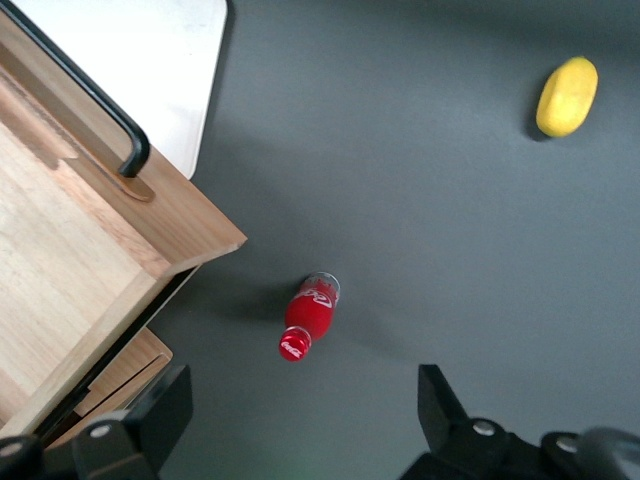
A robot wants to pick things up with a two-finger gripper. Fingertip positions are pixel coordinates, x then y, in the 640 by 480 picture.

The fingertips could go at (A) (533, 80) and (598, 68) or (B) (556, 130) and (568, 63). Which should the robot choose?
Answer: A

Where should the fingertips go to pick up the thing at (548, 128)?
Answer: [[547, 67], [573, 135]]

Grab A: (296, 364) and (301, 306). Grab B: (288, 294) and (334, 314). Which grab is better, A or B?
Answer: A

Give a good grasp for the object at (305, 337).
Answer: [[275, 325], [321, 345]]

